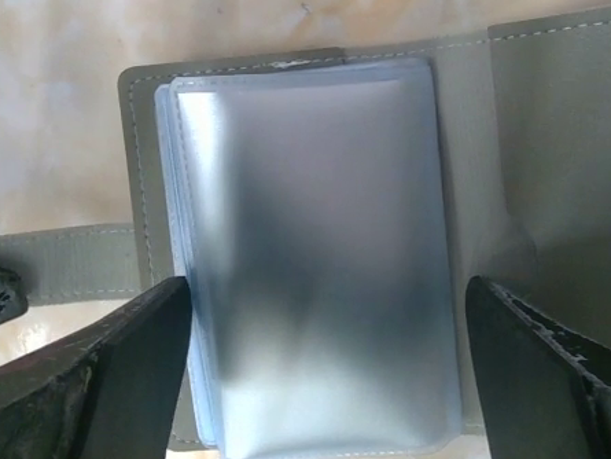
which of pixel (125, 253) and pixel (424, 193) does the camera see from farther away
Pixel (125, 253)
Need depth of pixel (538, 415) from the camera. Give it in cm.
~9.6 cm
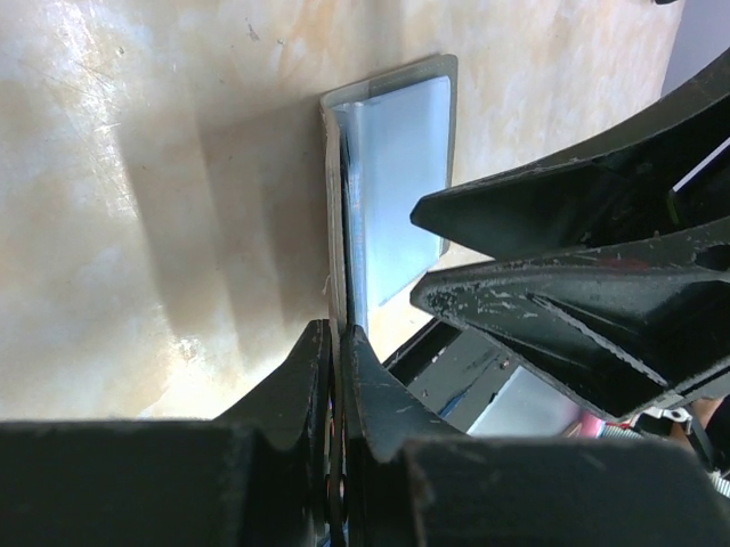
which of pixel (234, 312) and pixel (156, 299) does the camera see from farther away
Pixel (234, 312)
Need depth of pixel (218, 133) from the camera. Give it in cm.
~14.9 cm
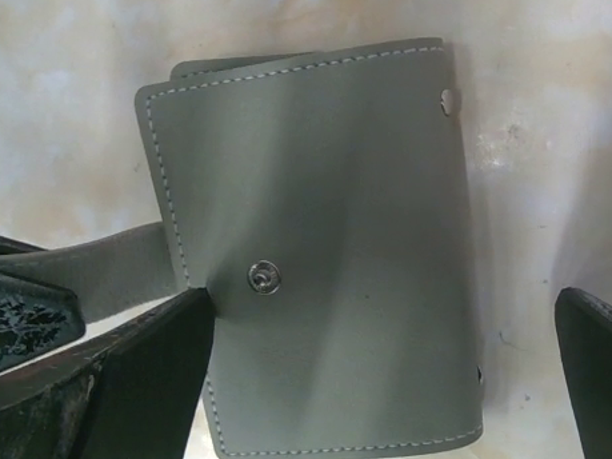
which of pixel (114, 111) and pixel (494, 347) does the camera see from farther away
Pixel (114, 111)
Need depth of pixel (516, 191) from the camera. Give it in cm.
~14.4 cm
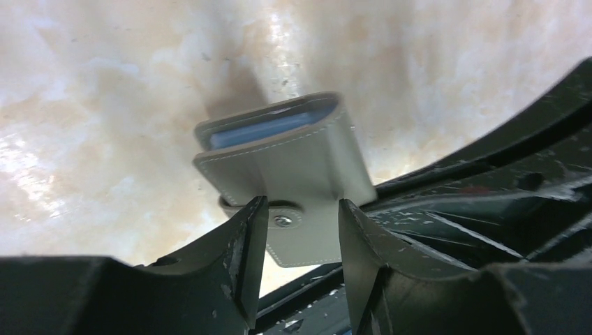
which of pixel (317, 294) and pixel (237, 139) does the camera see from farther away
Pixel (317, 294)
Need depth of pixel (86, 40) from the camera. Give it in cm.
~13.4 cm
